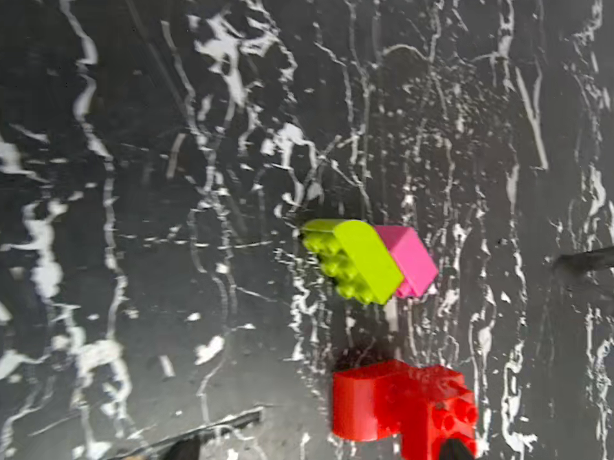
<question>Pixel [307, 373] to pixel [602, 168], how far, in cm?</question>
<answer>Roughly 33.8 cm in a straight line.</answer>
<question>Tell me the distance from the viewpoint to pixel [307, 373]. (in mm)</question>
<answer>It's 236 mm away.</answer>
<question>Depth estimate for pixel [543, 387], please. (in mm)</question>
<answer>About 350 mm from the camera.</answer>
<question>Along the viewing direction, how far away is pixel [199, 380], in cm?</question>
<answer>Roughly 20.6 cm from the viewpoint.</answer>
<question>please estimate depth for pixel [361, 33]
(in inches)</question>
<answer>Approximately 9.8 in.</answer>
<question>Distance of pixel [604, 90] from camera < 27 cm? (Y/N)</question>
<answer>N</answer>
